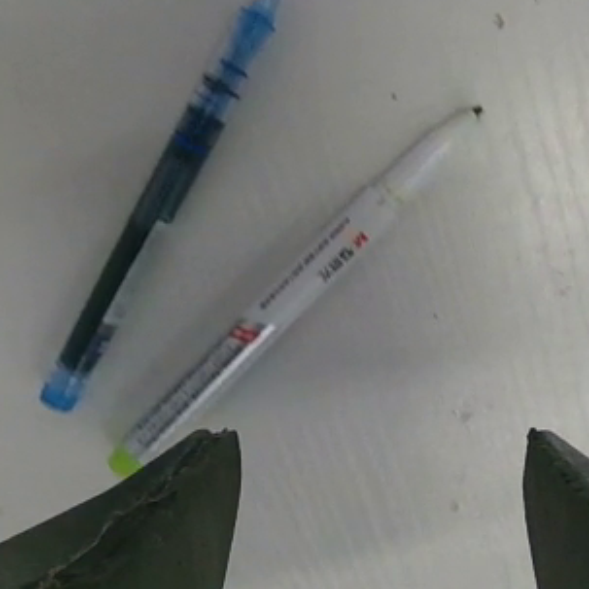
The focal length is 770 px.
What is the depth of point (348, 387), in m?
0.202
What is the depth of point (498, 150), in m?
0.185
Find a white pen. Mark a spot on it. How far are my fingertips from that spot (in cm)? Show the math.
Where the fingertips would meet: at (378, 448), depth ~ 14.9 cm
White pen: at (370, 212), depth ~ 18.4 cm
Forward = object depth - fingertip depth = 18.4 - 14.9 = 3.5 cm
Right of the fingertips ~ -0.2 cm
Down from the fingertips ~ -5.2 cm
Total distance = sqrt(forward**2 + right**2 + down**2) = sqrt(3.5**2 + (-0.2)**2 + (-5.2)**2) = 6.3 cm
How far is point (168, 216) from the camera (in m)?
0.183
